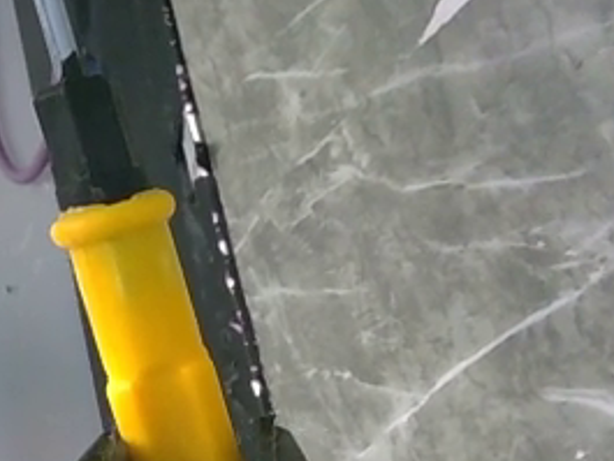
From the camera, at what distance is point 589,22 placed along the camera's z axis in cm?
20.5

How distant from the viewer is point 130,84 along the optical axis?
14.86 inches

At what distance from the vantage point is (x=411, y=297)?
24.4 cm

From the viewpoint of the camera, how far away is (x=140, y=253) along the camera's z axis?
13.1 centimetres

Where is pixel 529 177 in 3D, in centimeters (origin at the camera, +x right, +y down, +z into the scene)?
(5.0, -1.2, 21.6)

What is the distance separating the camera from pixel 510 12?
22.3cm

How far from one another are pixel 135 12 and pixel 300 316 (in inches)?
6.34

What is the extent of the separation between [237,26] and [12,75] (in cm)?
21.5

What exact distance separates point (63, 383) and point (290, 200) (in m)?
0.192

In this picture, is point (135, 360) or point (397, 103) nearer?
point (135, 360)

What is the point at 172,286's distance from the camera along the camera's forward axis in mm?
133

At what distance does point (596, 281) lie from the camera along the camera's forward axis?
0.200 m

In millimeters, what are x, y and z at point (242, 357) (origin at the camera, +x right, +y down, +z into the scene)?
(-22, 43, 307)

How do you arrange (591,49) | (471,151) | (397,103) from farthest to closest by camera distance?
(397,103), (471,151), (591,49)

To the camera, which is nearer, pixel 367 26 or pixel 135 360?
pixel 135 360

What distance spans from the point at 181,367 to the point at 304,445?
155mm

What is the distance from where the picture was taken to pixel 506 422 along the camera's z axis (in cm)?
21.7

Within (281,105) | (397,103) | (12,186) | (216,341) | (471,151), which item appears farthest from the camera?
(12,186)

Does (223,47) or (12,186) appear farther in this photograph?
(12,186)

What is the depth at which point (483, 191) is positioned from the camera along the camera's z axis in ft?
0.744

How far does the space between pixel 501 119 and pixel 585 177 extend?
2.8 centimetres

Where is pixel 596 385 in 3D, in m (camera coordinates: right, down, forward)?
(0.062, 0.034, 0.198)

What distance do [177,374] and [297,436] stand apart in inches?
6.17
